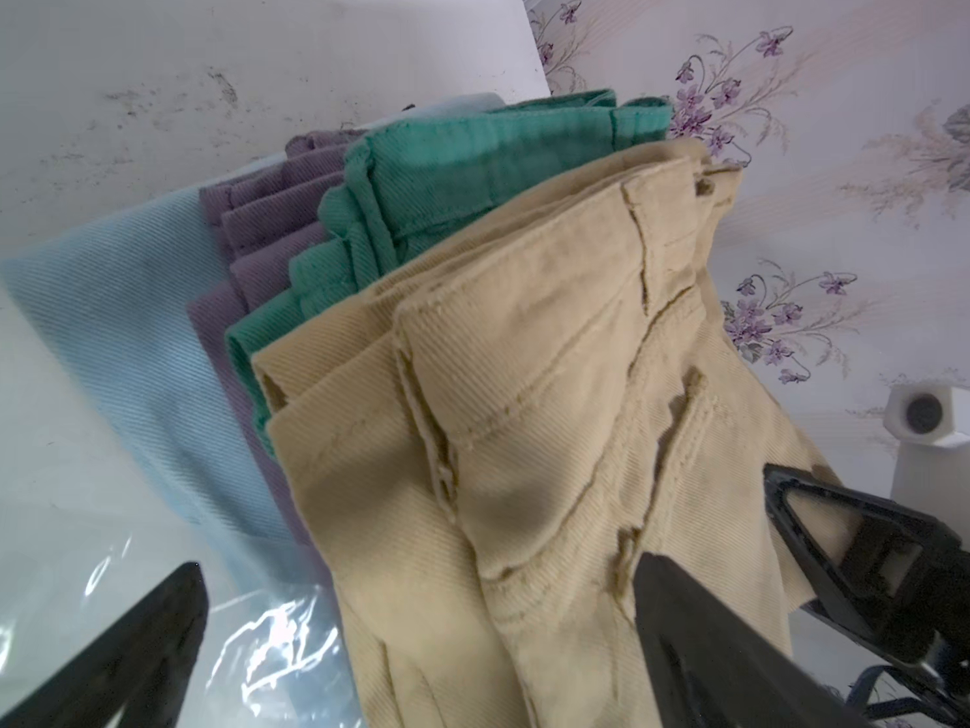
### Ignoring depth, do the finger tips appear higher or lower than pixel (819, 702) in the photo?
higher

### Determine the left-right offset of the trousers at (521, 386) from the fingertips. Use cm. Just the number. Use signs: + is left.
-2.2

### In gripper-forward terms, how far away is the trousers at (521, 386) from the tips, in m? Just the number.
0.025

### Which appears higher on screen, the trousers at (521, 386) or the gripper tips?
the trousers at (521, 386)

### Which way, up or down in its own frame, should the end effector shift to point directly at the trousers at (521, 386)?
up

